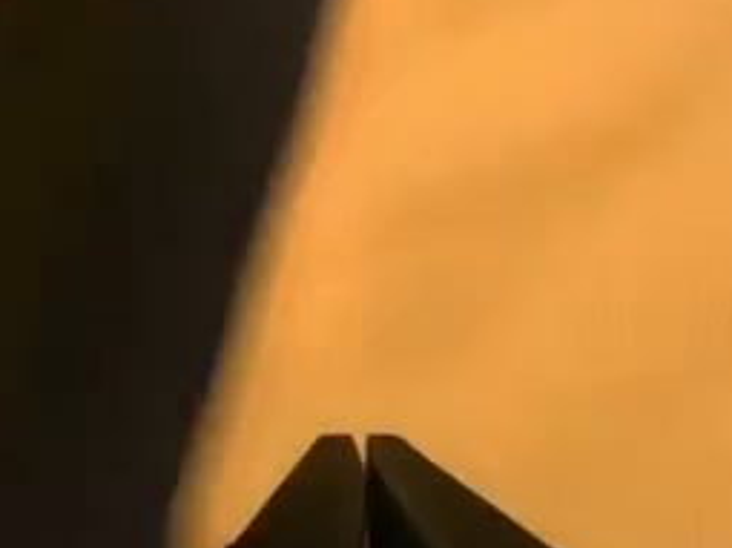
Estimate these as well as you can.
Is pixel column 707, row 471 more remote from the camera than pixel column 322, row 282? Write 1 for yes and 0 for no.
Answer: 0
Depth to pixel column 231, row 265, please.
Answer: The picture puts pixel column 231, row 265 at a depth of 18 cm.
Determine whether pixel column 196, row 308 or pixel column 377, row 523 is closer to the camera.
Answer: Depth-wise, of pixel column 196, row 308 and pixel column 377, row 523, the nearer is pixel column 377, row 523.
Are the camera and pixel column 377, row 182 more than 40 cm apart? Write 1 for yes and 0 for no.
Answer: 0
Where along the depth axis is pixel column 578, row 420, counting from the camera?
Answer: The camera sees pixel column 578, row 420 at a depth of 16 cm.
